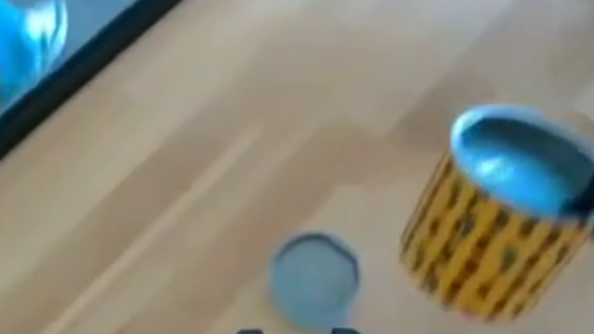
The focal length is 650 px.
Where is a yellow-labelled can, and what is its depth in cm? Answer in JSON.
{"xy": [491, 243], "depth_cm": 23.3}
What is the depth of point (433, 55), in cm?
57.0
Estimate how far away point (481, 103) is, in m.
0.544
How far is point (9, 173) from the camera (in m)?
0.555
